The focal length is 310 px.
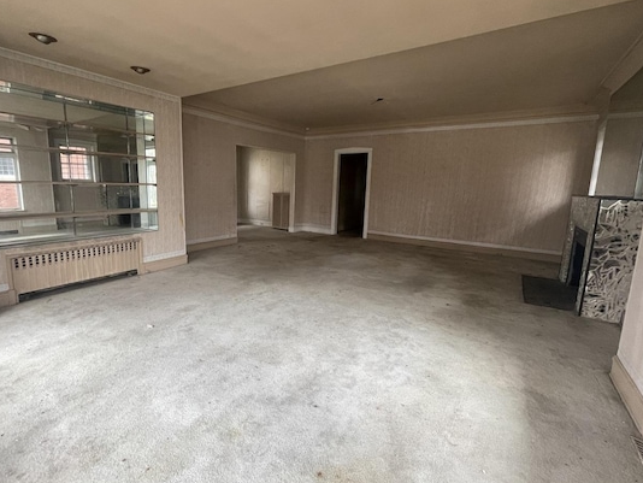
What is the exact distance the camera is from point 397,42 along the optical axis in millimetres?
2663

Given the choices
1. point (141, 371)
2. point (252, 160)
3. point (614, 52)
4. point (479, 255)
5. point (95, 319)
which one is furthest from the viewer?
point (252, 160)

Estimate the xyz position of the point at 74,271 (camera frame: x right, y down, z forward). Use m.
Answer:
(-3.02, 0.36, 3.52)

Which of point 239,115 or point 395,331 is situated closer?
point 395,331

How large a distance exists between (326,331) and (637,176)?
3372 millimetres

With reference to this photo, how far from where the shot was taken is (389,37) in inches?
101

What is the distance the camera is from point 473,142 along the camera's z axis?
6601mm

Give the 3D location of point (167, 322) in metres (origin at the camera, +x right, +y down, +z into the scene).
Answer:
(-1.48, 0.76, 2.84)

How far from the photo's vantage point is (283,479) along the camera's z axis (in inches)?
55.5

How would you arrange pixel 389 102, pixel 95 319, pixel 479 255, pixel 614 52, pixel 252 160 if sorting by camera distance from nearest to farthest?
pixel 95 319 → pixel 614 52 → pixel 389 102 → pixel 479 255 → pixel 252 160

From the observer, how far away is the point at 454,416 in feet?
6.26

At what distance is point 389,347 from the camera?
8.64ft

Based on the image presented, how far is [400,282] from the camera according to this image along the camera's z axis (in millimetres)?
4426

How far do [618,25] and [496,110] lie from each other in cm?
325

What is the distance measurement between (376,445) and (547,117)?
21.9 ft

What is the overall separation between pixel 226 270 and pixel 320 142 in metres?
5.10

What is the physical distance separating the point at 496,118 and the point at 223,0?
5.99 m

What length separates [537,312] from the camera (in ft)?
11.8

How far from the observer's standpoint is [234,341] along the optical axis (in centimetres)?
258

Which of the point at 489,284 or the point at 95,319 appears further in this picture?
the point at 489,284

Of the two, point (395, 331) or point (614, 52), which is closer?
point (395, 331)

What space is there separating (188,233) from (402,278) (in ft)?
13.0

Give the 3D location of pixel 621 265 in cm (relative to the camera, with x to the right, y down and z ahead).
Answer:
(302, 23, 335)
